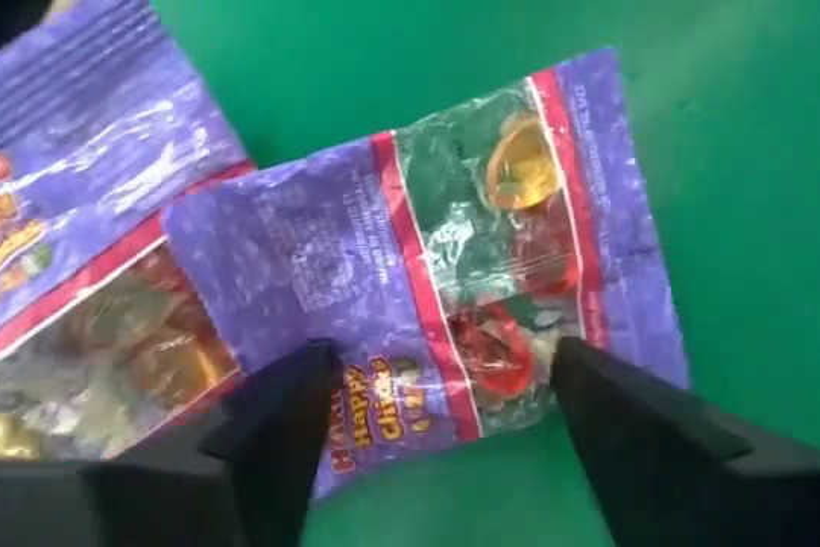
Input: The purple candy packet located at (445, 243): lateral and vertical shift needed to align the TCP? Give it in cm.
Output: 0.2 centimeters to the left, 2.8 centimeters up.
Input: The purple candy packet located at (445, 243) — depth? Give it in cm.
Output: 9.9 centimeters.
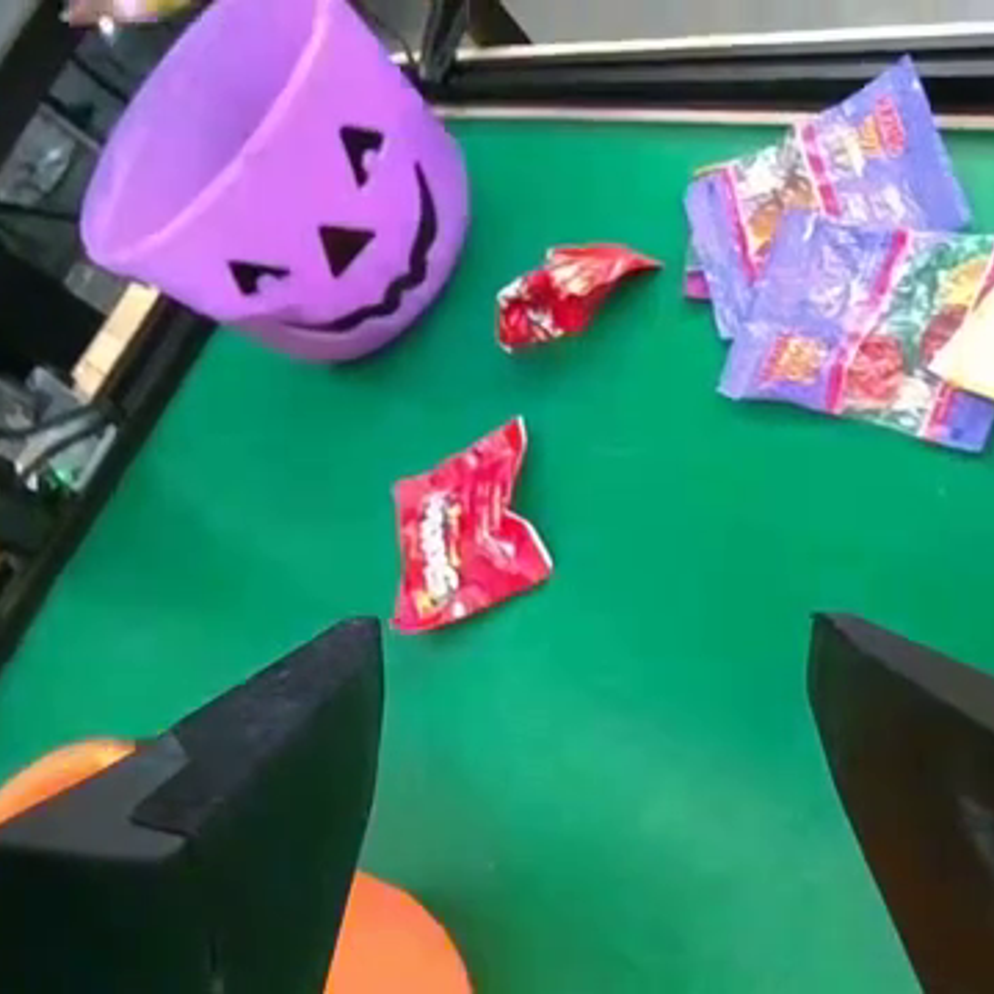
Input: The purple packet located at (871, 291): lateral and vertical shift needed to align the TCP? Give it in cm.
Output: 10.9 centimeters to the right, 1.4 centimeters up.
Input: The purple packet located at (871, 291) — depth? Give it in cm.
Output: 31.2 centimeters.
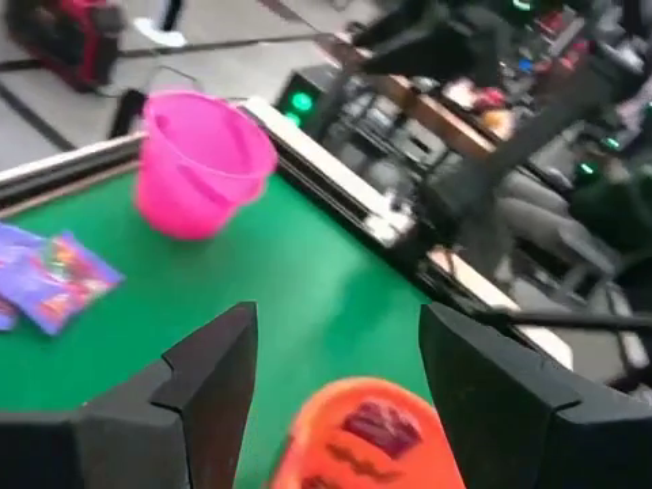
Input: The orange bucket located at (366, 442): lateral and vertical shift needed to align the TCP? Give it in cm.
Output: 3.9 centimeters to the right, 21.2 centimeters down.
Input: The purple candy packet located at (59, 277) — depth? Give it in cm.
Output: 39.3 centimeters.
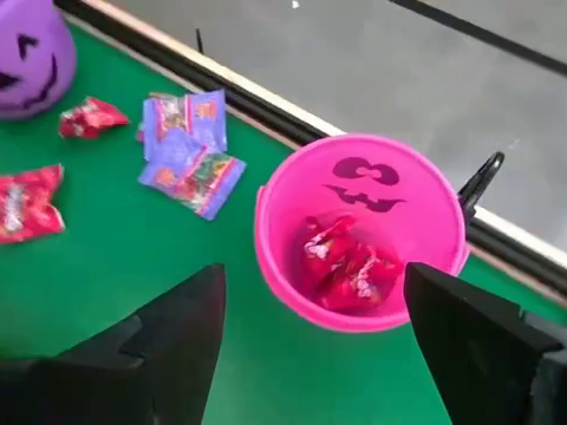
Input: The red candy packet located at (27, 218) — depth? Give it in cm.
Output: 40.0 centimeters.
